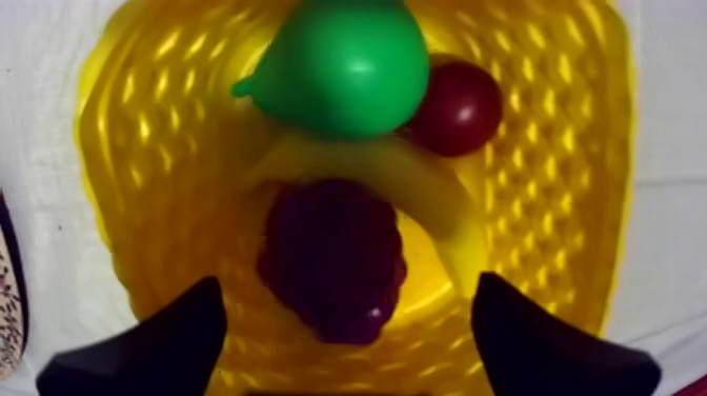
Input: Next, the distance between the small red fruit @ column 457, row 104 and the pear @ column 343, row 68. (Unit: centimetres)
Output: around 5.6 centimeters
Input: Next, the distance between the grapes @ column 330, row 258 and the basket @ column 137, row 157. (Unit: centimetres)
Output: around 8.8 centimeters
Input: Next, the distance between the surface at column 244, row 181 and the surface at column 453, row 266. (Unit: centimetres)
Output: around 12.1 centimeters
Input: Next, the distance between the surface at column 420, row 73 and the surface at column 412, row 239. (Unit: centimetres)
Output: around 10.7 centimeters
